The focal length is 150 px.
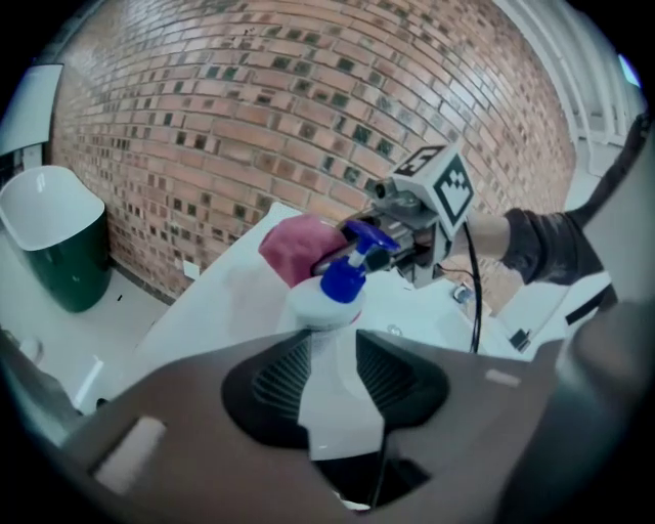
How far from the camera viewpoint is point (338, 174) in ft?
1.41

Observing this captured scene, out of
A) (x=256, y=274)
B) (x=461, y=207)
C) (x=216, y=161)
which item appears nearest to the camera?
(x=461, y=207)

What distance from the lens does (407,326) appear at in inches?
13.26

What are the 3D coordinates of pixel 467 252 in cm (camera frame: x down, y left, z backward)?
(-0.8, -17.6, -15.8)

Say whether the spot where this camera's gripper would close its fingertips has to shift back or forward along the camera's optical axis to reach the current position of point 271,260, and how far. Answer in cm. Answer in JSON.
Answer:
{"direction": "forward", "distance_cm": 3.4}

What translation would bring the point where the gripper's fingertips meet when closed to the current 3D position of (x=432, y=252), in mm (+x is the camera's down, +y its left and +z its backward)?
(-59, -91, -22)

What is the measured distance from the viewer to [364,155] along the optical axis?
401 millimetres

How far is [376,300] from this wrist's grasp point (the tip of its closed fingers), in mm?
278

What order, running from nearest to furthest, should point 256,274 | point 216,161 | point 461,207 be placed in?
point 461,207
point 256,274
point 216,161

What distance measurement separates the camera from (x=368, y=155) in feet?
1.31

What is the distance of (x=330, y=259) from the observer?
149 mm

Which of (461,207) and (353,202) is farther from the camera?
(353,202)

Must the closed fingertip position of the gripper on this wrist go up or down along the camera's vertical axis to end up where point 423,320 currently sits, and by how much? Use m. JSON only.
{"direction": "down", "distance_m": 0.124}

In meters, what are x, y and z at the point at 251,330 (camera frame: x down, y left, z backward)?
(0.086, 0.093, -0.163)

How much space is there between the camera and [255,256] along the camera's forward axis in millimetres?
268

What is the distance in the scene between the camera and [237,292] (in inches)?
7.63

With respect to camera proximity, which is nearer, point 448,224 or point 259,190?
point 448,224

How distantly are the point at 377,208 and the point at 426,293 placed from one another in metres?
0.48

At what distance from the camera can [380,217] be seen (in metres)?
0.17

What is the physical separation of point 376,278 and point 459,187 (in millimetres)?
353

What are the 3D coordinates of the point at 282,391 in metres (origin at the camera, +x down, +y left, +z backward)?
(0.071, 0.025, -0.066)

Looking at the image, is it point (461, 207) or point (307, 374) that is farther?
point (461, 207)

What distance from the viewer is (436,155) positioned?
0.360 ft

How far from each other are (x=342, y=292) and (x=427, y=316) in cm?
44.5

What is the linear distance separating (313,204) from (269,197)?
14.3cm

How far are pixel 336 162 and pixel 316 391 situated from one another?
0.51 metres

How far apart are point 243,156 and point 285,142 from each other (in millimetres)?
137
